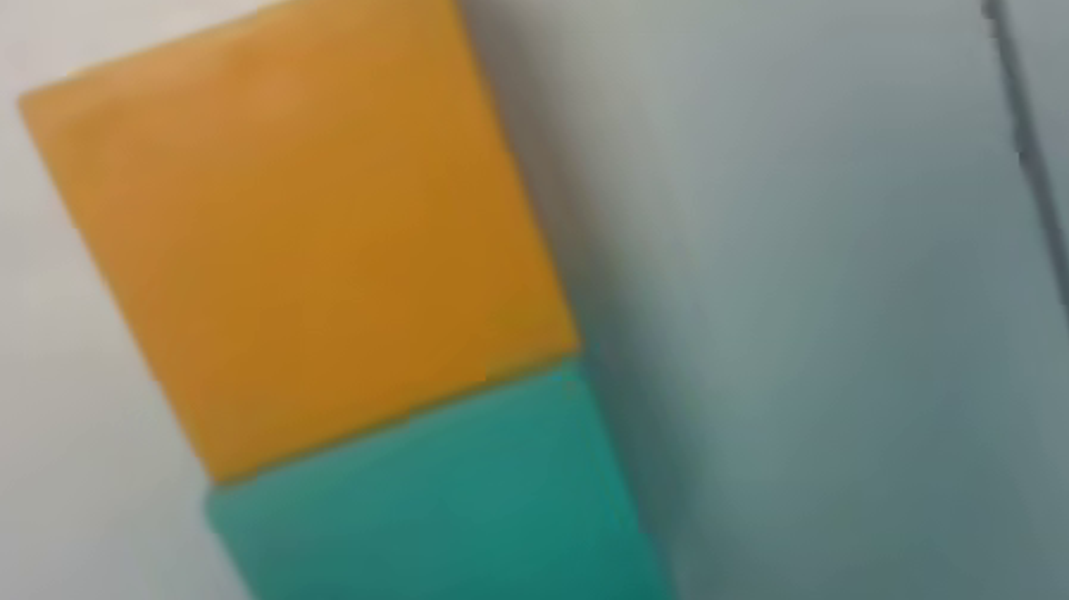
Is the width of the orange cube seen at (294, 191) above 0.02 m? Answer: Yes.
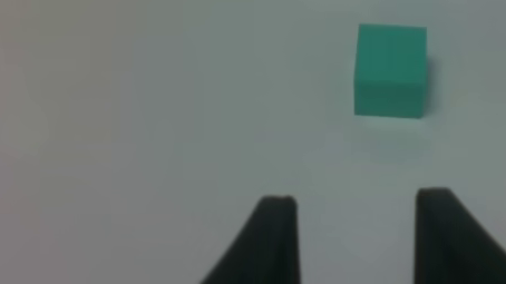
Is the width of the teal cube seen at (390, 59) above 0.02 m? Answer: Yes.
